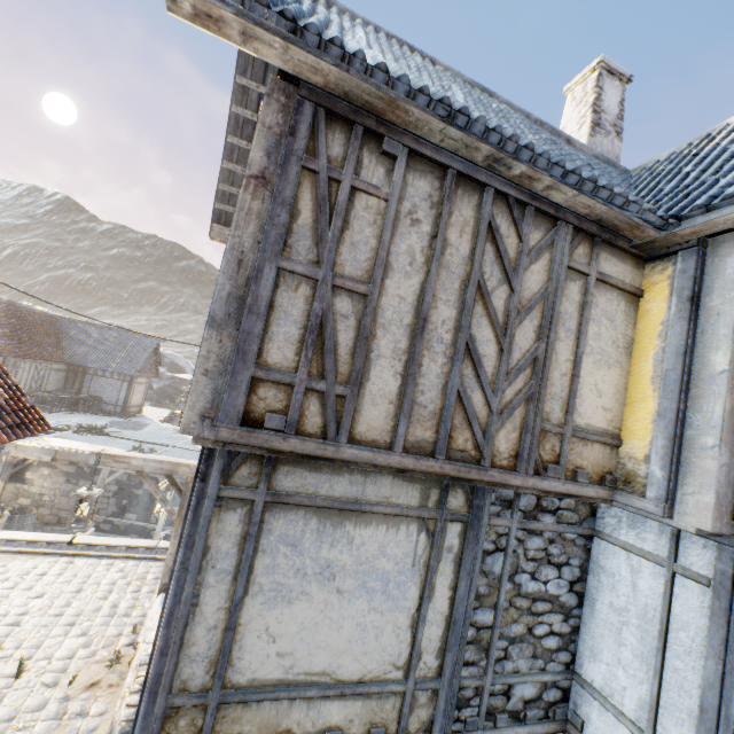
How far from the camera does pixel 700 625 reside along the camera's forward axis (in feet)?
12.1

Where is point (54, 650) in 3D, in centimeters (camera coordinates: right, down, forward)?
(-462, 419, 542)

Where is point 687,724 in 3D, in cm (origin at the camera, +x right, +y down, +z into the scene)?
(316, 352, 362)

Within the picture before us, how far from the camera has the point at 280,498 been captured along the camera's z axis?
3.51m

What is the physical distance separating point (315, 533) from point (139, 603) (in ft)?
18.4

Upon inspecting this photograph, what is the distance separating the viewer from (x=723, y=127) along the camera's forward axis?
5762 mm

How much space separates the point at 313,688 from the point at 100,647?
4314 millimetres

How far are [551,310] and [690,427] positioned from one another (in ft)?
5.93

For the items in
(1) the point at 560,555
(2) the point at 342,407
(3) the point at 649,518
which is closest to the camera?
(2) the point at 342,407

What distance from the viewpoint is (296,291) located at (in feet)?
9.98

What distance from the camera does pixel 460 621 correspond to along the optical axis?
4137mm

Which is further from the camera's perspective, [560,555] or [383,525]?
[560,555]

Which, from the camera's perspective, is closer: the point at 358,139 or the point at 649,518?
the point at 358,139

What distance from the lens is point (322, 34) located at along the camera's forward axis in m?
2.78

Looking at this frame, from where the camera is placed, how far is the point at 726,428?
351 cm

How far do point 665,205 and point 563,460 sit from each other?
3.20 meters

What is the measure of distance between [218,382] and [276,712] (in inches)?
128

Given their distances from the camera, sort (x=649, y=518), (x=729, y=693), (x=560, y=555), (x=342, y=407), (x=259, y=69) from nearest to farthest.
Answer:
(x=342, y=407) → (x=729, y=693) → (x=649, y=518) → (x=560, y=555) → (x=259, y=69)

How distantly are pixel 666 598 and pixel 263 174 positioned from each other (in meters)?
5.85

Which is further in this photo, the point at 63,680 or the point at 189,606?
the point at 63,680

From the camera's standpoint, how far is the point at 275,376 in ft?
9.66

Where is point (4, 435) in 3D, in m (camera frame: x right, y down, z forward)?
(-4.93, 0.93, 4.99)

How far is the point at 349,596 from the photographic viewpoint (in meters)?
3.75
